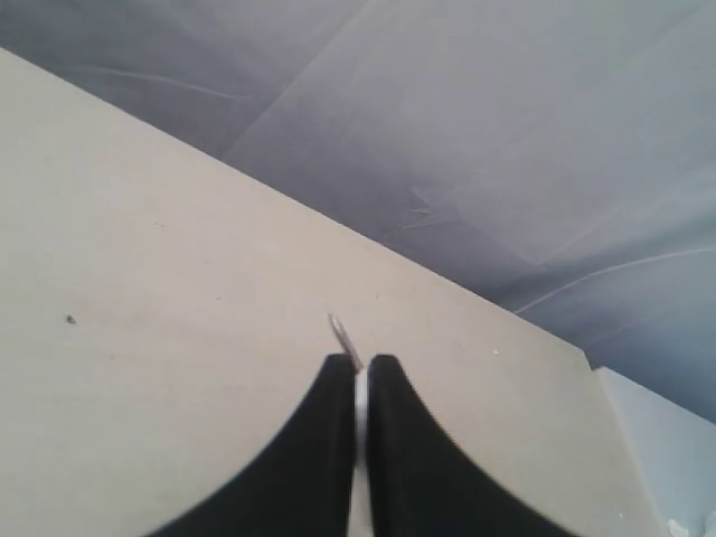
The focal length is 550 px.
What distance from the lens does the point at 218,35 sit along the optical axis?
50.7cm

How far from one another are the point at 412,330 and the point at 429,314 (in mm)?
51

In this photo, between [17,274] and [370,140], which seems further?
[370,140]

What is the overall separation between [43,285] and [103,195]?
8.3cm

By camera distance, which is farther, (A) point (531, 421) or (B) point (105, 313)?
(A) point (531, 421)

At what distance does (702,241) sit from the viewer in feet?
2.718

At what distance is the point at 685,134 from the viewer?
0.661 m

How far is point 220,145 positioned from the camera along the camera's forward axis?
604mm

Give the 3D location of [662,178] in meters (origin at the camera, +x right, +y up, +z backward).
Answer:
(0.394, 0.084, -0.715)

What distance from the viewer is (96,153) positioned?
38.4cm

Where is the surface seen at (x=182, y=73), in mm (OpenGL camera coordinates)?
(-167, 164, -533)

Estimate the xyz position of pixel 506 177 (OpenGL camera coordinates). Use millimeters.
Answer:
(186, 83, -685)

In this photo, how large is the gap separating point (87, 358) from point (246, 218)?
0.624 feet

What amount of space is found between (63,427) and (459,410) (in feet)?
1.232

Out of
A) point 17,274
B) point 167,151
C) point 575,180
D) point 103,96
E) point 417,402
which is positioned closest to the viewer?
point 417,402

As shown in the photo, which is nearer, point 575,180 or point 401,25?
point 401,25

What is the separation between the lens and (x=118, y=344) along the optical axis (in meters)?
0.322

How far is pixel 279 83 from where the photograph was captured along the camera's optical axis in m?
0.551

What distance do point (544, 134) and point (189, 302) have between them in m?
0.455

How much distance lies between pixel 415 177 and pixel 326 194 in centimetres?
11.1

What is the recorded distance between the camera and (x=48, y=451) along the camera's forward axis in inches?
10.50

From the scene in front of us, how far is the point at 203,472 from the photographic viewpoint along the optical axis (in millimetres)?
318

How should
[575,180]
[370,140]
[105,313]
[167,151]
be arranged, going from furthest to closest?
1. [575,180]
2. [370,140]
3. [167,151]
4. [105,313]
